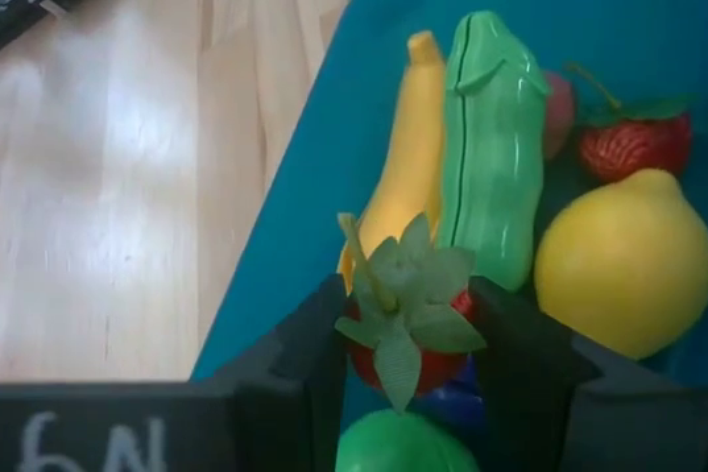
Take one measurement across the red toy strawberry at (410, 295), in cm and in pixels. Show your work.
Physical size ≈ 4.0 cm
Opposite edges: (410, 224), (410, 401)
Size in the image = 401 - 224 = 177 px
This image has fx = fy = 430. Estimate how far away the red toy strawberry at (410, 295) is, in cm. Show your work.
Distance = focal length × physical size / size in the image = 430 × 4.0 / 177 = 9.7 cm
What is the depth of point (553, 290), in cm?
11.9
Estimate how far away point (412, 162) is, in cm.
13.6
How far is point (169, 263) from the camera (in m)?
0.245
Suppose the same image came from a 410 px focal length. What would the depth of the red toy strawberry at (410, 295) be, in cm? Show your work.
Distance = focal length × physical size / size in the image = 410 × 4.0 / 177 = 9.3 cm
